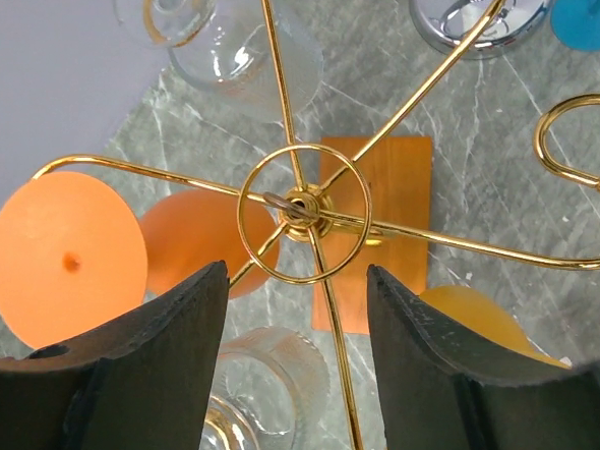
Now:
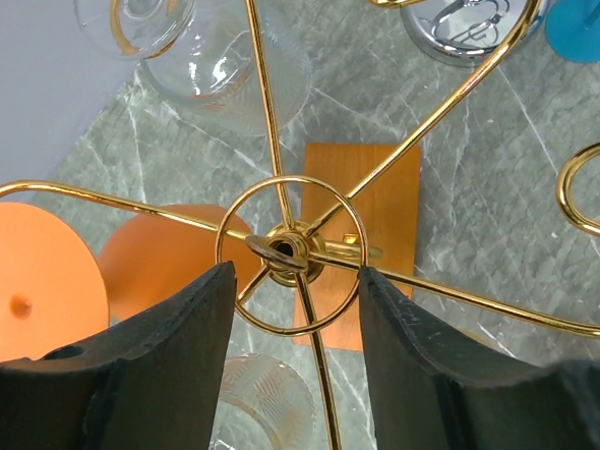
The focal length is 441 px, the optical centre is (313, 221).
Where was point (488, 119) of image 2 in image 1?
[497, 109]
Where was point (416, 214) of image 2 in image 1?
[428, 202]
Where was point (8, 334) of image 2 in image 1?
[62, 287]
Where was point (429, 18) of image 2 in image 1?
[439, 17]
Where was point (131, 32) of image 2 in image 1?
[161, 24]
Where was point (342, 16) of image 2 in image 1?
[353, 17]
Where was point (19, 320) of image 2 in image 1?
[71, 274]
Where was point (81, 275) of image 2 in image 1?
[123, 230]
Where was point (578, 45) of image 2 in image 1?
[583, 34]
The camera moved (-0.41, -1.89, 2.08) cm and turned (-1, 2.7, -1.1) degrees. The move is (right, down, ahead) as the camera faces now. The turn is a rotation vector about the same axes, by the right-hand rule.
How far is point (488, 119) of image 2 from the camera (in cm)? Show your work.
In image 1: (497, 109)
Lens distortion: small
With the camera's turn undone = (497, 109) rotated by (1, -2.7, 1.1) degrees = (476, 106)
Disparity in y = 106 - 119 = -13 px
Pixels from centre = 106 - 221 = -115 px
Depth = (focal length × move down - pixels from centre × move ahead) / disparity = (441 × (-1.89) - (-115) × 2.08) / (-13) = (-833.49 - (-239.2)) / (-13) = -594.29 / (-13) = 45.7 cm
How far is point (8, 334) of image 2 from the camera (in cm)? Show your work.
In image 1: (62, 287)
Lens distortion: small
With the camera's turn undone = (62, 287) rotated by (1, -2.7, 1.1) degrees = (33, 276)
Disparity in y = 276 - 334 = -58 px
Pixels from centre = 276 - 221 = 55 px
Depth = (focal length × move down - pixels from centre × move ahead) / disparity = (441 × (-1.89) - 55 × 2.08) / (-58) = (-833.49 - 114.4) / (-58) = -947.89 / (-58) = 16.3 cm
